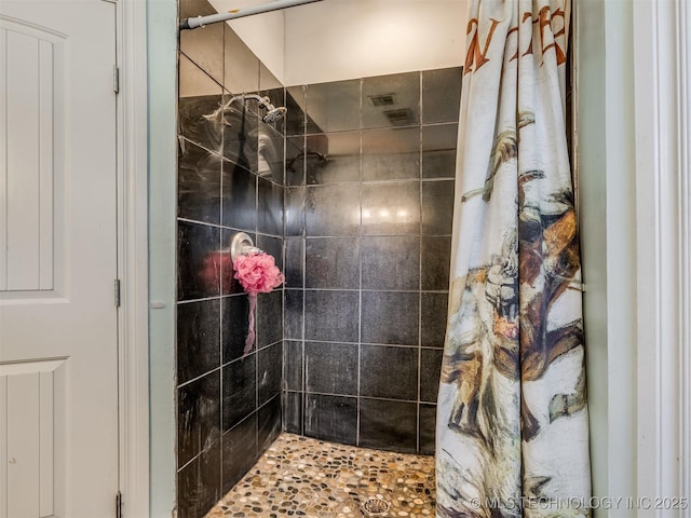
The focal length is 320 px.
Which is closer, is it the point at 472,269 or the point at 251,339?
the point at 472,269

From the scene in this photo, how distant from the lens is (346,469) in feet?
4.87

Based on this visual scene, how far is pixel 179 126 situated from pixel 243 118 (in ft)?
1.35

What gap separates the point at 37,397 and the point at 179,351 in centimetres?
36

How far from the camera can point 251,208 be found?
4.86 ft

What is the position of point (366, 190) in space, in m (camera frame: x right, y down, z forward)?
(0.11, -0.36, 1.69)

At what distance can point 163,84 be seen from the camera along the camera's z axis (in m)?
1.03

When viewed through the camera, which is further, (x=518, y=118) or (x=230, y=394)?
(x=230, y=394)

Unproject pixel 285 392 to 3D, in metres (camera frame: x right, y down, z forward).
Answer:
(-0.34, 0.75, 1.79)

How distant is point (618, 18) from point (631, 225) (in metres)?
0.43

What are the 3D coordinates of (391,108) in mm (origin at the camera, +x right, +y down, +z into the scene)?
(239, -784, 1663)

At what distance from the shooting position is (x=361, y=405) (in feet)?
5.55

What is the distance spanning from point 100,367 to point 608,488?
1332mm

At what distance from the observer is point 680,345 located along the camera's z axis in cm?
57

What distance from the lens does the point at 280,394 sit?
1771 millimetres

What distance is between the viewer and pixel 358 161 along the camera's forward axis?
5.57 ft

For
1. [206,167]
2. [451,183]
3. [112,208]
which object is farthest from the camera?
[451,183]

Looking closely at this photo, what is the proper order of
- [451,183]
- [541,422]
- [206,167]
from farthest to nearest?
[451,183] > [206,167] > [541,422]

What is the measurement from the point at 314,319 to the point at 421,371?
618 millimetres

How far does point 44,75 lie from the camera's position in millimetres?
893

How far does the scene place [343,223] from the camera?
1716 millimetres

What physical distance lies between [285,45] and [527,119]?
152 cm

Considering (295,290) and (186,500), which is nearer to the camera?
(186,500)
